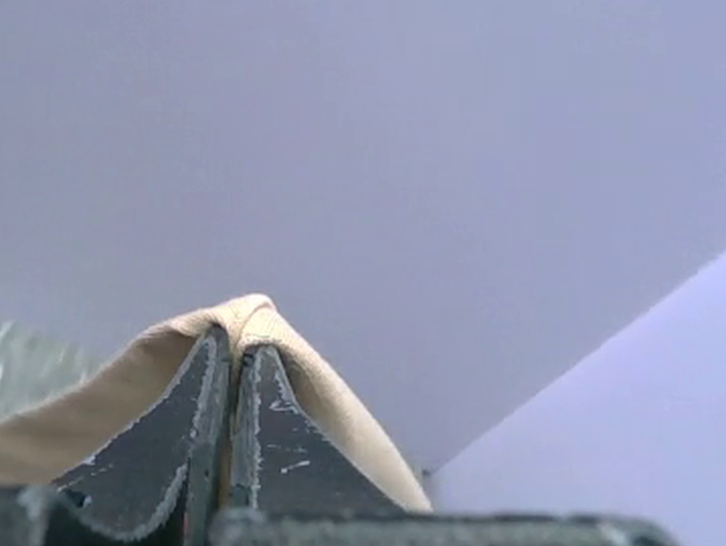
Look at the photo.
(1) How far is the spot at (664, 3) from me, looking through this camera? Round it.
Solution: 77 cm
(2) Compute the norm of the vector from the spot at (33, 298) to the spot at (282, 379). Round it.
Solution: 80 cm
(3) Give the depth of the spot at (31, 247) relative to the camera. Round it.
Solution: 79 cm
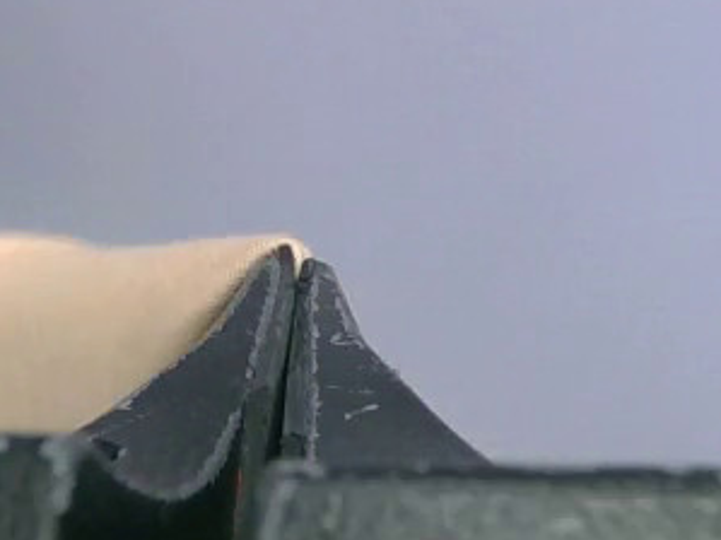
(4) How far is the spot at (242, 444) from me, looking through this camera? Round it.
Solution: 8 cm
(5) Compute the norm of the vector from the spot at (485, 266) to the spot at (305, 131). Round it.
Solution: 17 cm
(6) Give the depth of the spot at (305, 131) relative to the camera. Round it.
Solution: 58 cm
